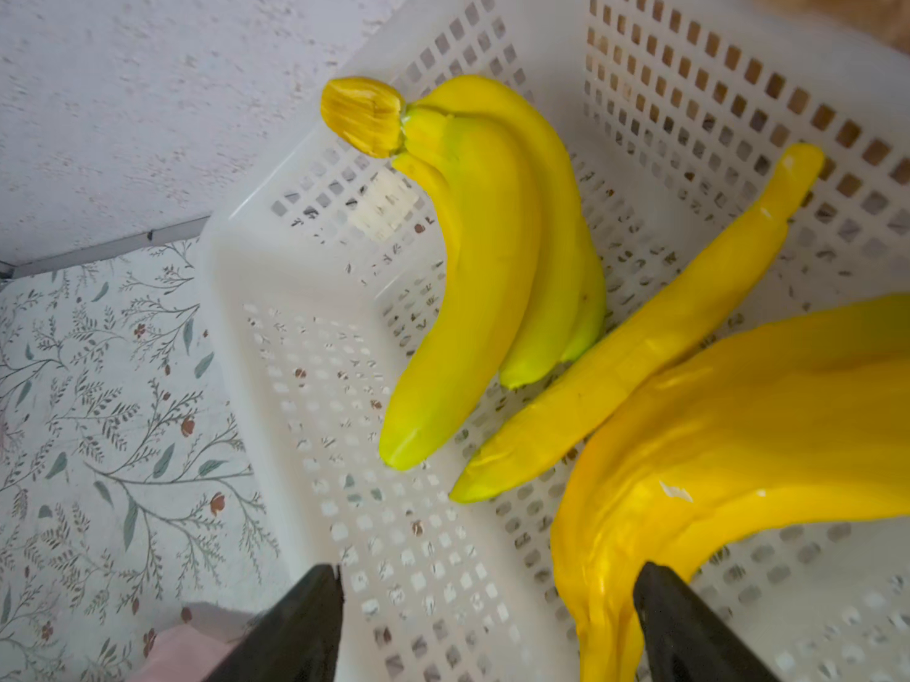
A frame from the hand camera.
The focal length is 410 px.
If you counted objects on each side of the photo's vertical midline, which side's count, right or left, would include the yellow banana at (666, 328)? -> Right.
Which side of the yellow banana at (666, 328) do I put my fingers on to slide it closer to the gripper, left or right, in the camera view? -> Right.
